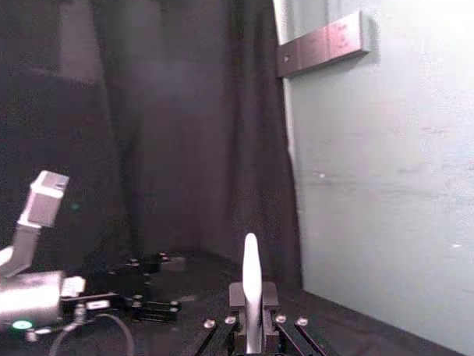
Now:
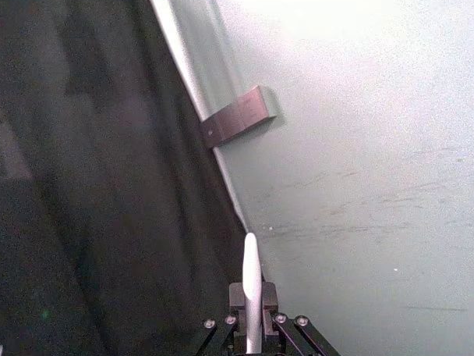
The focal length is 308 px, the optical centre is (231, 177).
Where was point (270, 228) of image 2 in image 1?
[322, 175]
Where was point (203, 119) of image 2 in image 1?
[282, 42]
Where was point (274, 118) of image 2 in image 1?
[366, 53]
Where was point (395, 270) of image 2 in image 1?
[455, 246]
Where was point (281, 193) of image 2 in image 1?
[347, 139]
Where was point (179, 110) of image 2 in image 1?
[258, 28]
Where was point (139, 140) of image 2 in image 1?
[210, 49]
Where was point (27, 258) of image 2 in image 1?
[79, 138]
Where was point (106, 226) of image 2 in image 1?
[158, 129]
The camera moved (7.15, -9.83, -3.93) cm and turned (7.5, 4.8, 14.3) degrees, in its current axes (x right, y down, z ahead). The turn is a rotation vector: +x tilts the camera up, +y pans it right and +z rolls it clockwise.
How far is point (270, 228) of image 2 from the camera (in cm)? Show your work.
Same point in image 1: (322, 175)
Lens distortion: small
Corrected for the turn = (322, 175) rotated by (-7.5, -4.8, -14.3) degrees = (297, 196)
Parallax in y = 196 − 228 = -32 px
Pixels from centre = 196 − 177 = 19 px
Depth = (focal length × move down − pixels from centre × move ahead) ÷ parallax = (308 × (-9.83) − 19 × (-3.93)) ÷ (-32) = (-3027.64 − (-74.67)) ÷ (-32) = -2952.97 ÷ (-32) = 92.3 cm
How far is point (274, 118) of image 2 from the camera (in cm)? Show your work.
Same point in image 1: (366, 53)
Lens distortion: small
Corrected for the turn = (366, 53) rotated by (-7.5, -4.8, -14.3) degrees = (304, 76)
Parallax in y = 76 − 118 = -42 px
Pixels from centre = 76 − 177 = -101 px
Depth = (focal length × move down − pixels from centre × move ahead) ÷ parallax = (308 × (-9.83) − (-101) × (-3.93)) ÷ (-42) = (-3027.64 − 396.93) ÷ (-42) = -3424.57 ÷ (-42) = 81.5 cm
